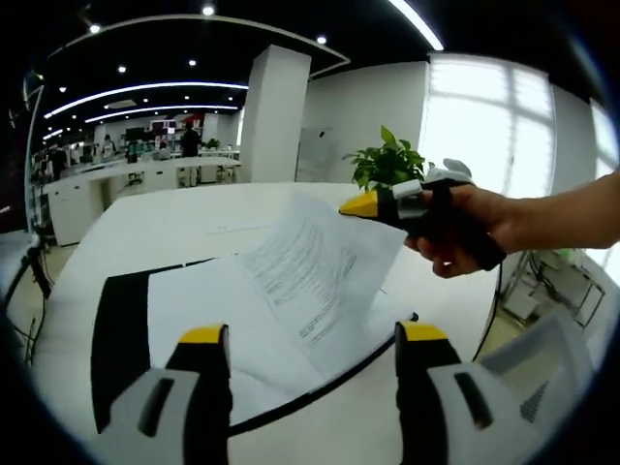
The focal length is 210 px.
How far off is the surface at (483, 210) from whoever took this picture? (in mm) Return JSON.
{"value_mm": 160}
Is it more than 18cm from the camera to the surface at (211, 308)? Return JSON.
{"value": true}
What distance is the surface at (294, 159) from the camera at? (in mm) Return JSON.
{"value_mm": 3057}
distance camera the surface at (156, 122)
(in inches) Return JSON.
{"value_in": 123.5}
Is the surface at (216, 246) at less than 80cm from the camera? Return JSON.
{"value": true}
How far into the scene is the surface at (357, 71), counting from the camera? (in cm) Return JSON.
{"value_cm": 257.9}
